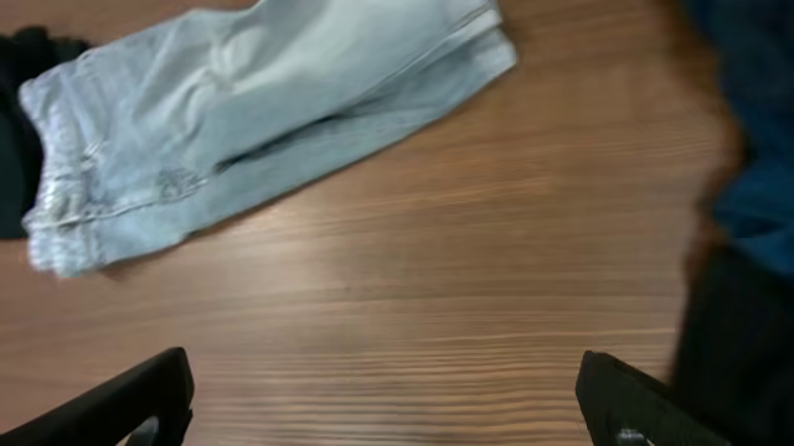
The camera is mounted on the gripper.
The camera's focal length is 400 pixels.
Give the horizontal offset in the image from the fingertips to the denim at x=205, y=113.
(A) 192 millimetres right
(B) 192 millimetres left
Answer:
B
Project the fingertip-to-denim at x=205, y=113 vector onto the approach axis: how long is it?
(A) 340 millimetres
(B) 221 millimetres
Answer:
A
